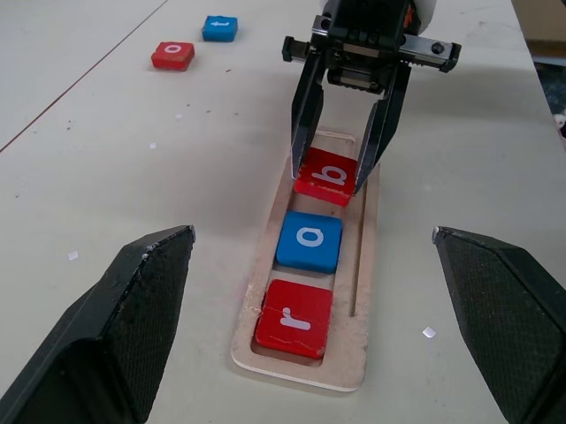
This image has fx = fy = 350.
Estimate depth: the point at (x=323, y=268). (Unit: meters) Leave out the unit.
0.177
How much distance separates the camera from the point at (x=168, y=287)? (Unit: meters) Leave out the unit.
0.081
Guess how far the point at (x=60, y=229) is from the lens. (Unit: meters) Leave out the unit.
0.194
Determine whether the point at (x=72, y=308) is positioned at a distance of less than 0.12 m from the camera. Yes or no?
Yes
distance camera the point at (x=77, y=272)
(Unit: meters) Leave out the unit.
0.178
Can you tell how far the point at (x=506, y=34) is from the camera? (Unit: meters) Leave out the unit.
0.347
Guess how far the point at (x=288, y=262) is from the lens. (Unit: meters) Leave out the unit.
0.180
